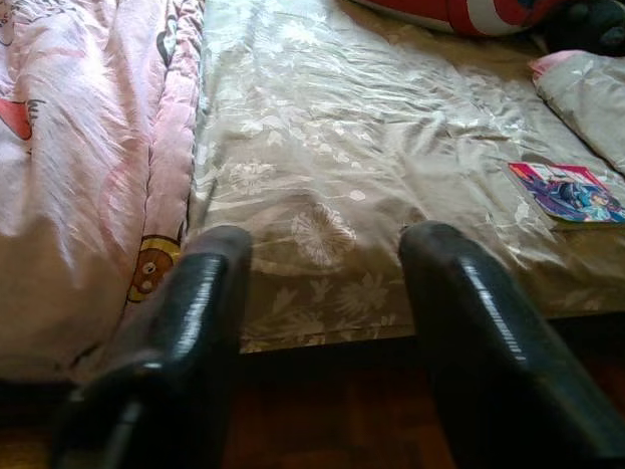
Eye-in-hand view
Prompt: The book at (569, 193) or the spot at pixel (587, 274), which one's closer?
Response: spot at pixel (587, 274)

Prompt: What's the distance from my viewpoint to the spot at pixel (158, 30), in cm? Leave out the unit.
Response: 64.7

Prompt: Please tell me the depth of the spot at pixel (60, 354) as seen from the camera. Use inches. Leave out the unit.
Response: 20.0

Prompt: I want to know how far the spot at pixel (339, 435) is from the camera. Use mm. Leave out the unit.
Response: 873

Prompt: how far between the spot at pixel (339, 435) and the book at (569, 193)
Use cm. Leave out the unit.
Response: 66.3

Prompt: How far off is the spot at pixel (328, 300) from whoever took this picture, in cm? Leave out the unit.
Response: 54.3

